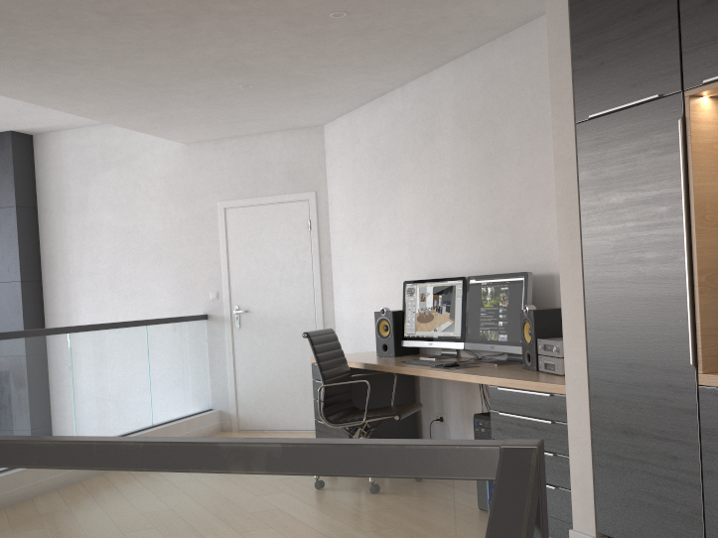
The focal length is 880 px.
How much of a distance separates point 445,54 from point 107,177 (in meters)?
4.14

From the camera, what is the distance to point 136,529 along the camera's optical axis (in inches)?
57.2

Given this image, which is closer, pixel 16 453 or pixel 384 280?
pixel 16 453

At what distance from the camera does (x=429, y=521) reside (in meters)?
1.29

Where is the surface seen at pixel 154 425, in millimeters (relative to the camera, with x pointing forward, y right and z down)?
(7211, -1705, 1303)

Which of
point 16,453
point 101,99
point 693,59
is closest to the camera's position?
point 16,453

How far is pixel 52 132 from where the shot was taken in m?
8.74

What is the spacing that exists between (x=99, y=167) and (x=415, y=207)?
145 inches

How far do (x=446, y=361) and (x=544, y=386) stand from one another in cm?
150

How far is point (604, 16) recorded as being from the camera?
12.2 feet

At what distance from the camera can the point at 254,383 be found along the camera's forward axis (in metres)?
7.98

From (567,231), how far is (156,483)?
9.41ft

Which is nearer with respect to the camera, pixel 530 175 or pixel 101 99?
pixel 530 175

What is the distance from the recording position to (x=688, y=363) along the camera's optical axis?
337cm

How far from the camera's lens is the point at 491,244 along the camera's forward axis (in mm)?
5551

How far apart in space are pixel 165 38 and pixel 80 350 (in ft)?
8.41

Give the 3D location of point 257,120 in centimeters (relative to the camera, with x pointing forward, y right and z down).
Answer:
(737, -85, -123)

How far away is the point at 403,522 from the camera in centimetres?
130

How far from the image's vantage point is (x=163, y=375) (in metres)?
7.39

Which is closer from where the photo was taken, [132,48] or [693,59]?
[693,59]

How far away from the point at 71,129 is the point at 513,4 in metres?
5.34

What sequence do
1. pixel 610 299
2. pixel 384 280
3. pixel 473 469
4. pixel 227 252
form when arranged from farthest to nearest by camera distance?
pixel 227 252 → pixel 384 280 → pixel 610 299 → pixel 473 469

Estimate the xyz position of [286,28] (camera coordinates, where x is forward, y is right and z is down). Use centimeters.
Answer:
(491, -40, -132)
